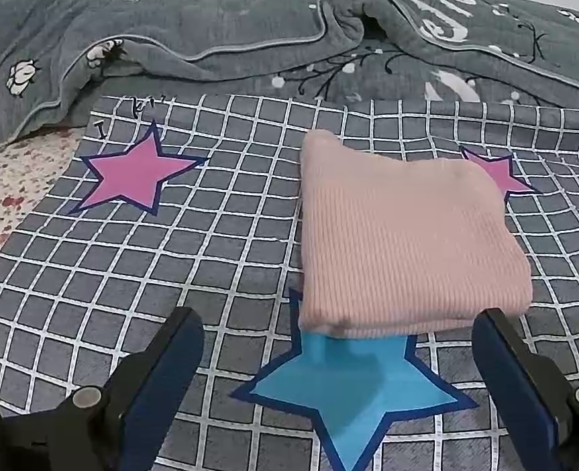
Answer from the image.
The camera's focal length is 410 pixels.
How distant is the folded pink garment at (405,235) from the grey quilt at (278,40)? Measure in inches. roughly 16.3in
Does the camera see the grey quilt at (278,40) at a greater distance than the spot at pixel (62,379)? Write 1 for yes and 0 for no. 1
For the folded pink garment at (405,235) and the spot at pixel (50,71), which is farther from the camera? the spot at pixel (50,71)
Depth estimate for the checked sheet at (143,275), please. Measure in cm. roughly 37.5cm
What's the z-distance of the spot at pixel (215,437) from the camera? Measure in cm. roughly 27.4cm
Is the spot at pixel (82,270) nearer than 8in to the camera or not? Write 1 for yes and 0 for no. 0
